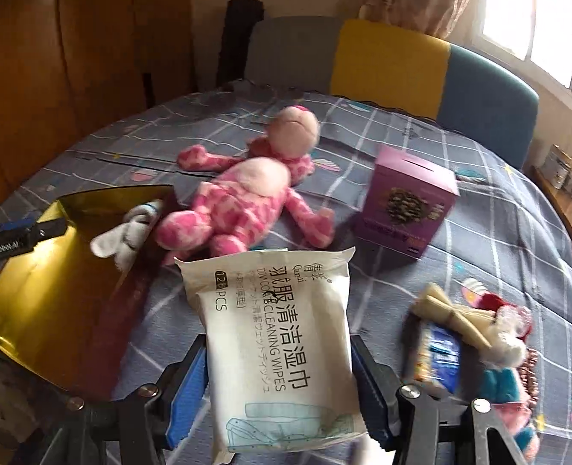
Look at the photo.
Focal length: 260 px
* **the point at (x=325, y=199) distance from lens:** 39.6cm.
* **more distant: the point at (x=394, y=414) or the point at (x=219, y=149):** The point at (x=219, y=149).
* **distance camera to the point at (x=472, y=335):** 21.3cm.
